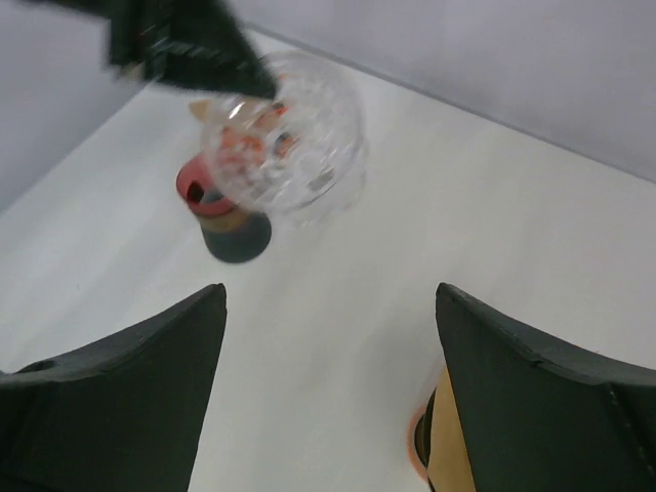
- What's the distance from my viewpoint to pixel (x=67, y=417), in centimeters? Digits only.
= 6.2
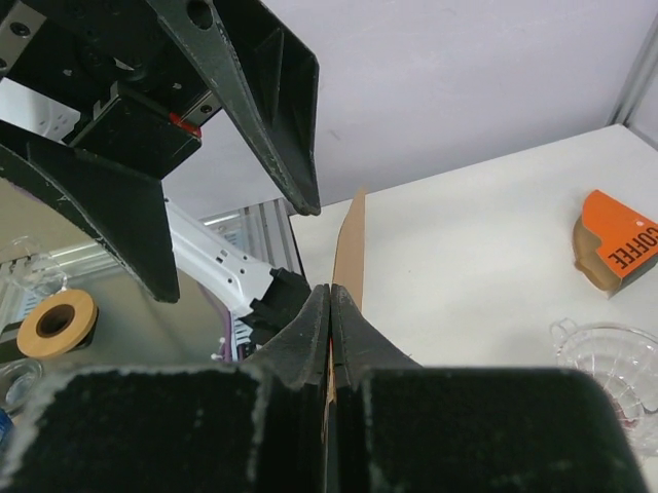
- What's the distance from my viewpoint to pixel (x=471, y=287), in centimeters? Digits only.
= 62.0
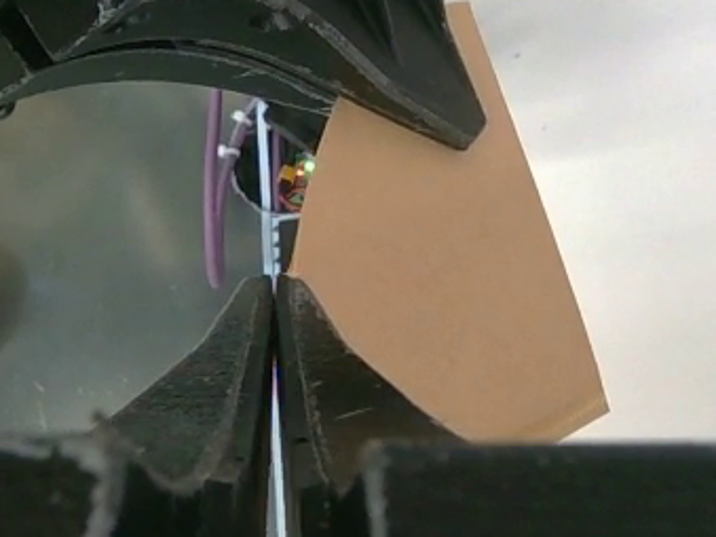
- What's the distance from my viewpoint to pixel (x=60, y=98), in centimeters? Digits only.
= 65.6
